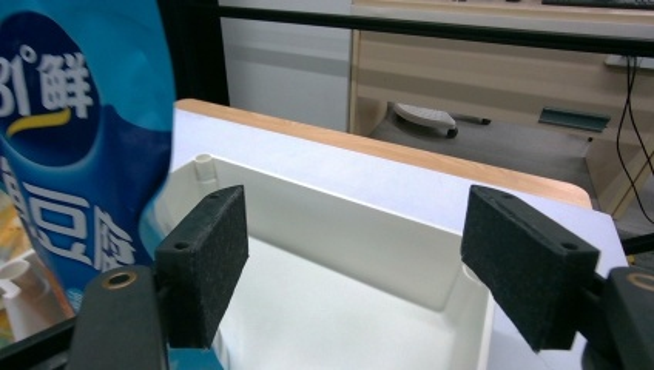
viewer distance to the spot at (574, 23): 106.6 cm
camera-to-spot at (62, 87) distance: 13.5 cm
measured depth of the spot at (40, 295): 21.8 cm
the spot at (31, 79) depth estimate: 13.8 cm
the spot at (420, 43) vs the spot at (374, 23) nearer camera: the spot at (374, 23)
